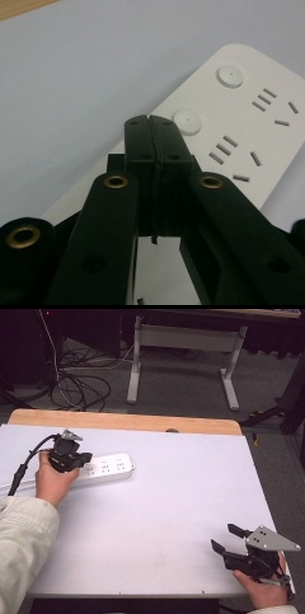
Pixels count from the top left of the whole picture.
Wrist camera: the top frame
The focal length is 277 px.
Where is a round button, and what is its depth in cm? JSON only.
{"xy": [187, 120], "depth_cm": 13.9}
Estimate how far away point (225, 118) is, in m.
0.143
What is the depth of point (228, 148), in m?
0.135
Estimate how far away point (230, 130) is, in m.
0.140
